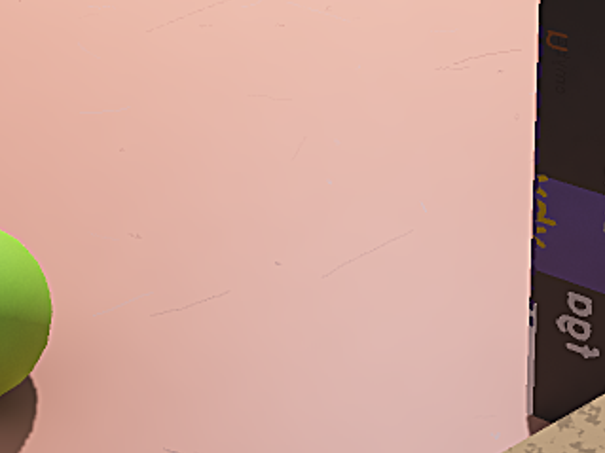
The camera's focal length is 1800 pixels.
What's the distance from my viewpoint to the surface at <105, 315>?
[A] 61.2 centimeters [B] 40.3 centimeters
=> [A]
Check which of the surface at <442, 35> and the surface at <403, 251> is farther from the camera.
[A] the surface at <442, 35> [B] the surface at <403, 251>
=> [A]
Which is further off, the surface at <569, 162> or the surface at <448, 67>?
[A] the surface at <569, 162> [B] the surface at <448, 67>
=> [B]
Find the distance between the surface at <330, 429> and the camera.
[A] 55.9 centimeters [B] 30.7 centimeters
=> [A]
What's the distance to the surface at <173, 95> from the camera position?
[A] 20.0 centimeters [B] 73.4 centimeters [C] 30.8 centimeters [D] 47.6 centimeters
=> [B]
